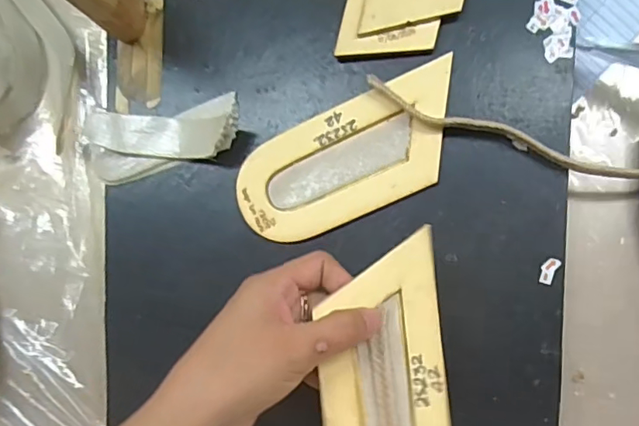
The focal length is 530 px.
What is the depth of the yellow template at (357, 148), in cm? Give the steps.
Endpoints: (238, 209), (445, 110)
Real size: about 14.7 cm
Apparent size = sqrt((445 - 238)^2 + (209 - 110)^2) = 229 px
Distance = focal length * real size / apparent size = 530 * 14.7 / 229 = 34.0 cm
